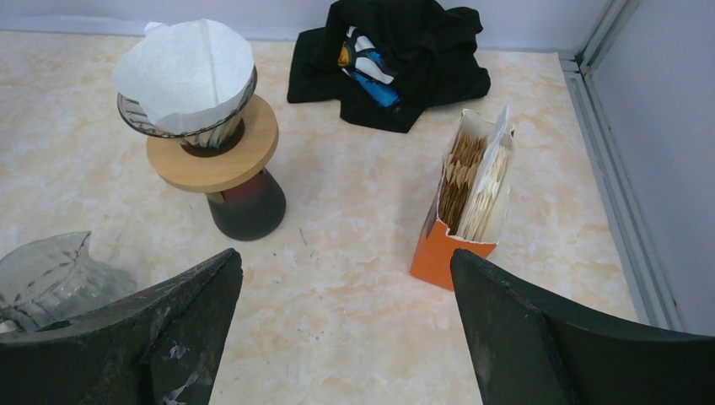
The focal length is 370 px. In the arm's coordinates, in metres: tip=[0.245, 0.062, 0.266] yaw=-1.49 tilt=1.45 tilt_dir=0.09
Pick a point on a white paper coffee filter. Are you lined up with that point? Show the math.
White paper coffee filter: pixel (182, 72)
Spot straight below the gripper: (357, 368)
Error right in the image ~ -0.148 m
Error up in the image ~ 0.201 m
Image right, in the arm's axes = (cos(yaw), sin(yaw)) = (cos(-1.49), sin(-1.49)) = (0.081, -0.997)
Image up, in the arm's axes = (-sin(yaw), cos(yaw)) = (0.997, 0.081)
Move = error right * image right + error up * image up = -0.148 * (0.081, -0.997) + 0.201 * (0.997, 0.081) = (0.188, 0.164) m
Target = tip + move = (0.245, 0.062) + (0.188, 0.164) = (0.433, 0.226) m
Length of the move = sqrt(0.188**2 + 0.164**2) = 0.249 m
Lined up (within 0.02 m)? 0.249 >= 0.02, so no
